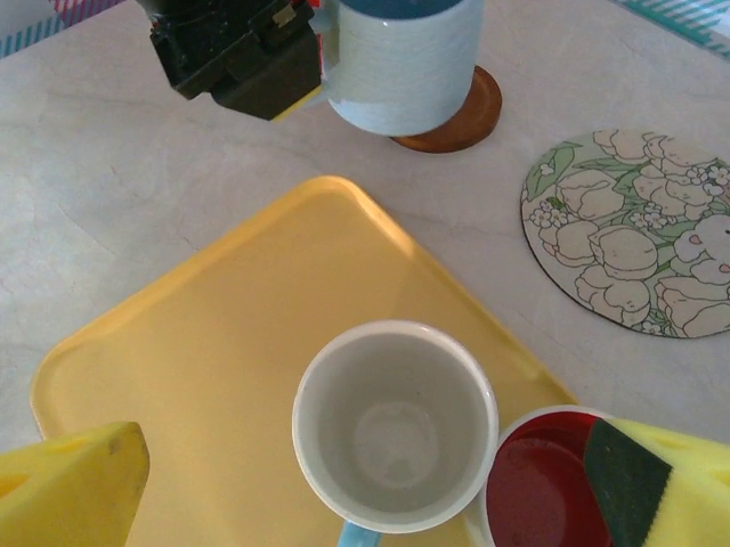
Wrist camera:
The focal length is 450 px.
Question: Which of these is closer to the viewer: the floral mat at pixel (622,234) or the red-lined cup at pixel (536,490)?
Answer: the red-lined cup

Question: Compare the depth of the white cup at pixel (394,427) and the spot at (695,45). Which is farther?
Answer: the spot at (695,45)

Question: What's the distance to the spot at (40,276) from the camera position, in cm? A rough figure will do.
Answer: 35 cm

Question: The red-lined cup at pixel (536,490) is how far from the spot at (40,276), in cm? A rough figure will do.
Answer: 38 cm

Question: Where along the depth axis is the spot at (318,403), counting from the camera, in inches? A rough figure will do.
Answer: 8 in

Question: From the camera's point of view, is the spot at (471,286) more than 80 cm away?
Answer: no

